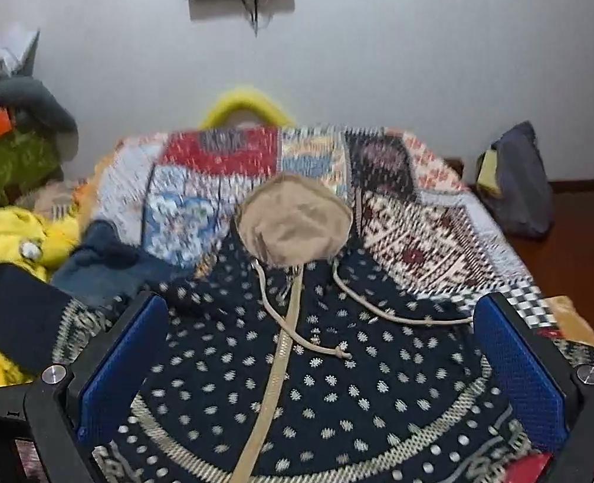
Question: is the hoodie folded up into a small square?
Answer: No, it's spread out flat.

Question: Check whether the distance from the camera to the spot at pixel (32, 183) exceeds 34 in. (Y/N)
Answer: Y

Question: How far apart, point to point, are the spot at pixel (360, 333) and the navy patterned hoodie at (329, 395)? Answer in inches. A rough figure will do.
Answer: About 3 in

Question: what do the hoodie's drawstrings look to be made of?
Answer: Fabric cord

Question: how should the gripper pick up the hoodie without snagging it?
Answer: Pinch a fold of the fabric gently, keeping clear of the zip and drawstrings.

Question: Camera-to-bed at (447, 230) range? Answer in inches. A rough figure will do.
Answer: About 23 in

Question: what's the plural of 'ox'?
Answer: Oxen

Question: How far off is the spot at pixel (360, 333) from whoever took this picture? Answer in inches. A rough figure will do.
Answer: About 14 in

